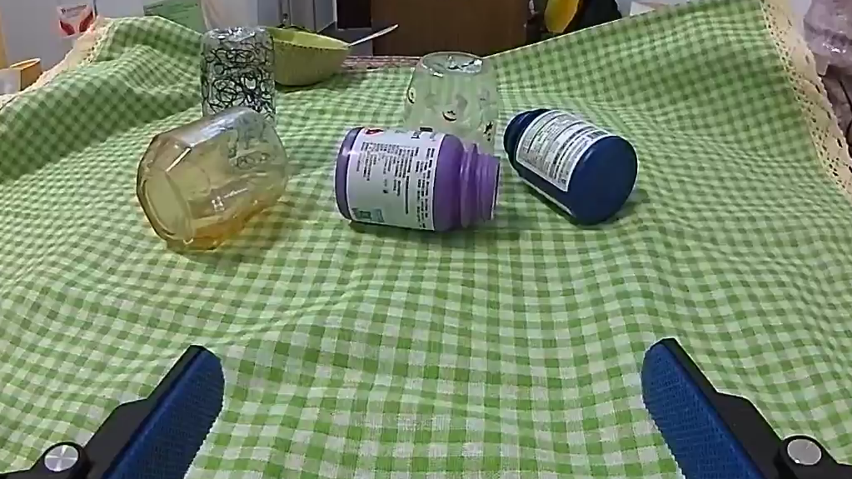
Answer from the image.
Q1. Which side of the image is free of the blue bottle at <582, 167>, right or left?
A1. Left

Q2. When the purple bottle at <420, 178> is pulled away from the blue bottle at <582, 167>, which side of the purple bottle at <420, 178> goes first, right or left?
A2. Left

